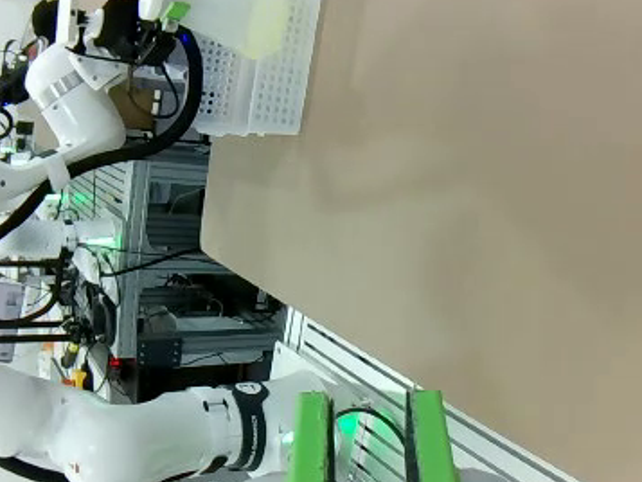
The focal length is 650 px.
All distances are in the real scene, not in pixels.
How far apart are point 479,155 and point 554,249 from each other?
0.360 ft

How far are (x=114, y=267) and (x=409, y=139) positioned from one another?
134.3 cm

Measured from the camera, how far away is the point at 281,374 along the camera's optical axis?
99.8 cm

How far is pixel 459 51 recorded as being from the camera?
55.6 cm

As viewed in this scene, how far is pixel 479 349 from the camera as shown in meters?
0.525

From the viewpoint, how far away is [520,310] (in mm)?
491

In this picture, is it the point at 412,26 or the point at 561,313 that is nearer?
the point at 561,313

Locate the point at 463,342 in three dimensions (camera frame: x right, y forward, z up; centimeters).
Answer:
(12.1, 54.1, -8.6)

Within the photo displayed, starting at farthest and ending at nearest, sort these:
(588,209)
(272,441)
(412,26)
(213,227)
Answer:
1. (213,227)
2. (272,441)
3. (412,26)
4. (588,209)

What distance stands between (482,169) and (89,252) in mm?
1464

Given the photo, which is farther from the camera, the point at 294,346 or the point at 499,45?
the point at 294,346

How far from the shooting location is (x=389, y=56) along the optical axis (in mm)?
633

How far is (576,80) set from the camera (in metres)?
0.453

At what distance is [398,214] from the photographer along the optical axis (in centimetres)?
61.7

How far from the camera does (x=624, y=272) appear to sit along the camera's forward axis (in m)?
0.415

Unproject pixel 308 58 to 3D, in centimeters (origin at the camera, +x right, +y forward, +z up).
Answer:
(-1.5, 74.5, 21.4)

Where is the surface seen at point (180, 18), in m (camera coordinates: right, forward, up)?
(-0.166, 0.729, 0.262)

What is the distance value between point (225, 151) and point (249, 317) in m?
1.351

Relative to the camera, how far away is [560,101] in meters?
0.467

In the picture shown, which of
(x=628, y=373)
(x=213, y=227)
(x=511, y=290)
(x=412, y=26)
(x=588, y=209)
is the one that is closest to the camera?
(x=628, y=373)

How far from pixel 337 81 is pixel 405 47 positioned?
11.3 centimetres

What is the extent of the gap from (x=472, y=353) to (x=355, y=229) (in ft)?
0.647
